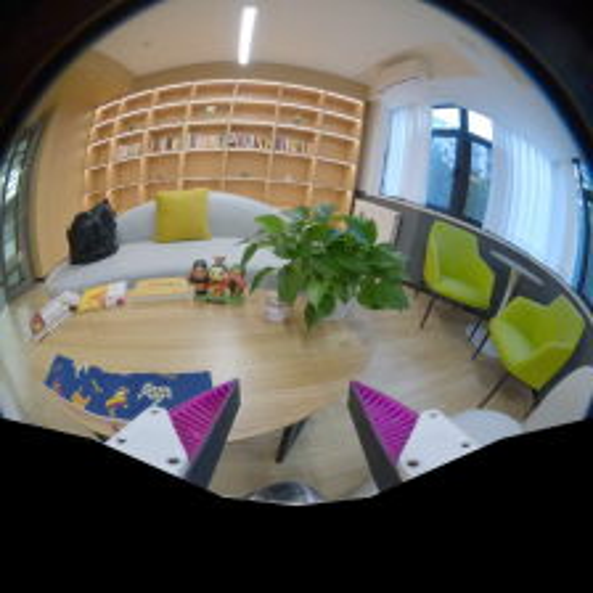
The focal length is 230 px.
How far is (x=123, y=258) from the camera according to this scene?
1051 millimetres

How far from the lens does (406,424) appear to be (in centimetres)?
9.2

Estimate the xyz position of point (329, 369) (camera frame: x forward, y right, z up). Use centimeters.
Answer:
(53.3, 7.8, -17.6)

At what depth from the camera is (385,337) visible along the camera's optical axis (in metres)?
1.51

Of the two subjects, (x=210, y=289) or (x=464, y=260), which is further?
(x=464, y=260)

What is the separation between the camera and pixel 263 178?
2700 mm

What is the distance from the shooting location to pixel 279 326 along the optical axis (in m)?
0.66

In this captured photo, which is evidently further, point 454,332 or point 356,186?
point 356,186

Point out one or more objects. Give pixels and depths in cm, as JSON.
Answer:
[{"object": "potted green plant", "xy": [324, 260], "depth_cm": 51.1}, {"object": "round wooden table", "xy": [226, 358], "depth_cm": 51.4}, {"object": "yellow cushion", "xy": [181, 215], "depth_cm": 136.1}]

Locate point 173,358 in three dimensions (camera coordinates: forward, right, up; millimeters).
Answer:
(475, -290, -148)

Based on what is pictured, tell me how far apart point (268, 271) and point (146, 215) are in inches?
50.13

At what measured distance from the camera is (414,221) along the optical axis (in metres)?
2.19

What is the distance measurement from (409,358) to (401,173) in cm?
242.9

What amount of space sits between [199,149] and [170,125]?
1.881 ft

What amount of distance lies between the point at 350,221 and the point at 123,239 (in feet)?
5.30

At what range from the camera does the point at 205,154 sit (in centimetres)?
240.5

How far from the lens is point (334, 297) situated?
0.51m

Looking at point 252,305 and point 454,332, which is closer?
point 252,305
